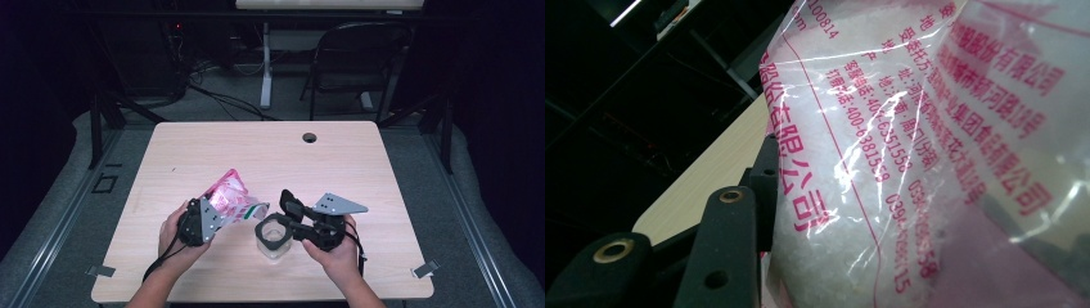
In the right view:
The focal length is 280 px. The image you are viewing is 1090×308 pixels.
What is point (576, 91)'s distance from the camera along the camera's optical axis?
3.791ft

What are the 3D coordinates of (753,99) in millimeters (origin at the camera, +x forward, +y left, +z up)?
(1707, 389, 336)

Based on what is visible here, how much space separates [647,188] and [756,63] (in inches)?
34.91

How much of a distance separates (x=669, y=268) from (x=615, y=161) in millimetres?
1437

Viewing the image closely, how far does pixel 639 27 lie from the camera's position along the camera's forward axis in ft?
4.044

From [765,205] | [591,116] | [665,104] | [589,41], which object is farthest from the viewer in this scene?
[665,104]

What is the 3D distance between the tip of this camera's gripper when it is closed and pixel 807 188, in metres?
0.029

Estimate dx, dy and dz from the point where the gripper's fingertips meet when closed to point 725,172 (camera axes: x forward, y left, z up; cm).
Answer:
(29.3, 14.4, -1.9)

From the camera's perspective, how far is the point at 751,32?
1.616m

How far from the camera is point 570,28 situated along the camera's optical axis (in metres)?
1.091

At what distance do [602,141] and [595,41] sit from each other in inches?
16.23

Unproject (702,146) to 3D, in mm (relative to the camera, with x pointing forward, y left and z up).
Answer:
(1778, 734, 47)

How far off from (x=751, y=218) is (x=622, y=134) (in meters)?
1.892

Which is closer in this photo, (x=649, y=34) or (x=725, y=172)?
(x=725, y=172)

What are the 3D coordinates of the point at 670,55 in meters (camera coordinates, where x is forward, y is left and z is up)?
(1.462, 0.776, 0.520)

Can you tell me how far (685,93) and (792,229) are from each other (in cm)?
162.4

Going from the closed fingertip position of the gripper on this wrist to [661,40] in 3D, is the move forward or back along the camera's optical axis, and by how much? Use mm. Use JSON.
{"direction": "forward", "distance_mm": 854}

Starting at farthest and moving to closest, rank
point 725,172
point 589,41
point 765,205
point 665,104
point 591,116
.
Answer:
point 665,104 → point 589,41 → point 591,116 → point 725,172 → point 765,205

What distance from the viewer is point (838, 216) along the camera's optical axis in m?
0.085

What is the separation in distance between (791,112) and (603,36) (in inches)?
56.76

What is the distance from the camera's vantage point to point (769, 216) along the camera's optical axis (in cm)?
8.0

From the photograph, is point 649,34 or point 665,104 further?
point 665,104

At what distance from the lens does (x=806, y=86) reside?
106mm

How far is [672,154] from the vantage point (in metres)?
1.809

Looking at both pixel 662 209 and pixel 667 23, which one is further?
pixel 667 23

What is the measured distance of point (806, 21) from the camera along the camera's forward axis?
0.113 meters

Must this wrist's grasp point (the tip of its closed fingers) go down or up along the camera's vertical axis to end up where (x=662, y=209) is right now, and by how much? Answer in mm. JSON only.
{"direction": "down", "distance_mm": 83}
